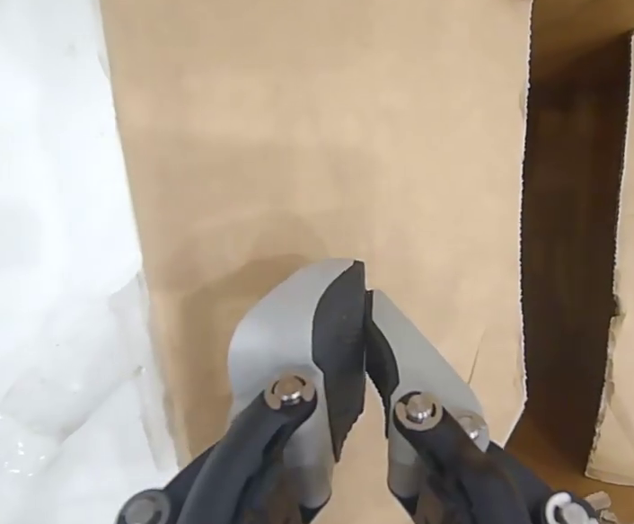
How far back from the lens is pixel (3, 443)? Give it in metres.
0.259 m, roughly.
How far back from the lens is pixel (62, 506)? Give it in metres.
0.273 m, roughly.
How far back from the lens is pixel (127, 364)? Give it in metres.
0.270 m, roughly.
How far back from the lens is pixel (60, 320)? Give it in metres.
0.257 m, roughly.
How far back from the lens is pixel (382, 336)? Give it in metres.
0.109 m, roughly.
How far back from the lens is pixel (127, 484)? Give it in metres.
0.281 m, roughly.
